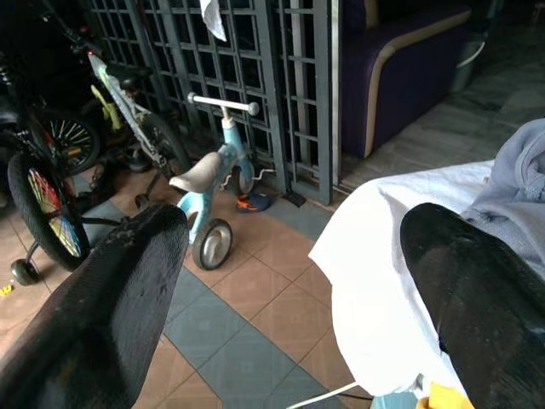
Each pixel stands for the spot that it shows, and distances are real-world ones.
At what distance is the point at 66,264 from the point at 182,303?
1.194 feet

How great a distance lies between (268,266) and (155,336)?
3.460 ft

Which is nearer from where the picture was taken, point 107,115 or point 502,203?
point 502,203

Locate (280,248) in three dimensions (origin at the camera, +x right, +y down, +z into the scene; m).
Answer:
(0.017, 0.147, 1.171)

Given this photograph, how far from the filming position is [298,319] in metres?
0.972

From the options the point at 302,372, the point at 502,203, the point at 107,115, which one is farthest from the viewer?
the point at 107,115

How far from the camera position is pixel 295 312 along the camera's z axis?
989 mm

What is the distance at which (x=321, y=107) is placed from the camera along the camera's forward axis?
1.082 m

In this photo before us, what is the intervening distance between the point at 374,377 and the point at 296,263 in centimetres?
80.3

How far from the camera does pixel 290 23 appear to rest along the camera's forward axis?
1.056m

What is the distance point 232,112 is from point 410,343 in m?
1.248

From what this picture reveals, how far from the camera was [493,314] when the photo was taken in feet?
0.215

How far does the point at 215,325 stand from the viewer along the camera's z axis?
99.1 cm

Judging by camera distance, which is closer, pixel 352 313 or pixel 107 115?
pixel 352 313

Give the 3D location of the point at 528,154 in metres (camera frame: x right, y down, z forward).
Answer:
(0.174, -0.034, 0.240)

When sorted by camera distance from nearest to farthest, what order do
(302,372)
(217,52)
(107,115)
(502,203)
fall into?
(502,203) < (302,372) < (217,52) < (107,115)

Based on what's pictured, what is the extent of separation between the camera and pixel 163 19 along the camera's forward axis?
53.23 inches

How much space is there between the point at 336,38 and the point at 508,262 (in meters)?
1.138

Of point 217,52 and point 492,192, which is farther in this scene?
point 217,52

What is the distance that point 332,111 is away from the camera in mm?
1201

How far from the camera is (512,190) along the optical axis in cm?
24.7

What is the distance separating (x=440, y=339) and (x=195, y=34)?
1.408 meters

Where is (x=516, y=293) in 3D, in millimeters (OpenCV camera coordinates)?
(43, 16, 62)
